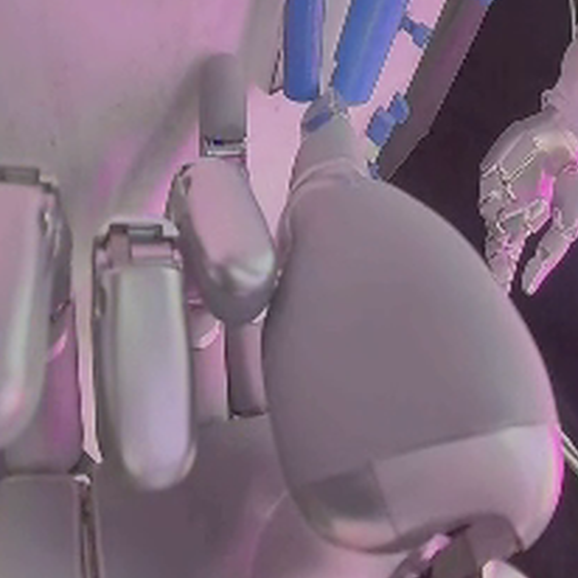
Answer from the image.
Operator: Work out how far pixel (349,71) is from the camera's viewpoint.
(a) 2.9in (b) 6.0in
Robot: b
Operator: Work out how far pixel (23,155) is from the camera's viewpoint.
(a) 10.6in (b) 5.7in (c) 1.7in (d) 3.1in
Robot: d
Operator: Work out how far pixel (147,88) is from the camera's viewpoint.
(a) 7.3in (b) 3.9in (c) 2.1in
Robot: b
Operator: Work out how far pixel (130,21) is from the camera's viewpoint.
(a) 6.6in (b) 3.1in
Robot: b
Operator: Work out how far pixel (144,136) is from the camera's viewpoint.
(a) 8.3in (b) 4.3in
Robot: b
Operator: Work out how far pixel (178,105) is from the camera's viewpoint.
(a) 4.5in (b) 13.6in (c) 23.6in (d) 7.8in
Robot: a
